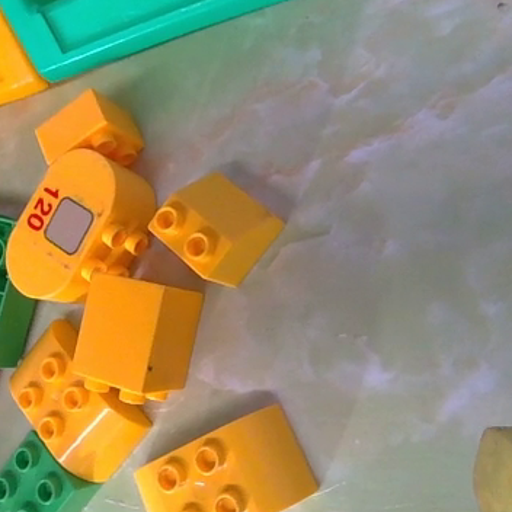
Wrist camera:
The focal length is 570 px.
Taking x to grow rightward, would the offset dx = x_centre - x_object for the rounded brick at (77, 226) be positive or negative?
positive
If this photo were rotated 90 degrees clockwise, would the flat yellow brick at (226, 477) be below or above the rounded brick at (77, 226)?
below
